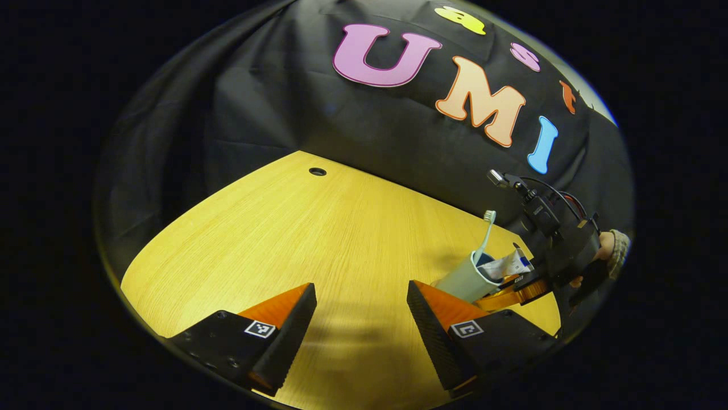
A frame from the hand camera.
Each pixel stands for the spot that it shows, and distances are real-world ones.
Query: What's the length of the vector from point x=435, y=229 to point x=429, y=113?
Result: 0.395 meters
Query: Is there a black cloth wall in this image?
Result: Yep
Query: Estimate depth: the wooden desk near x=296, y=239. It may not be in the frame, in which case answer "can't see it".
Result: 0.283 meters
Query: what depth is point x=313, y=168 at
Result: 0.530 meters
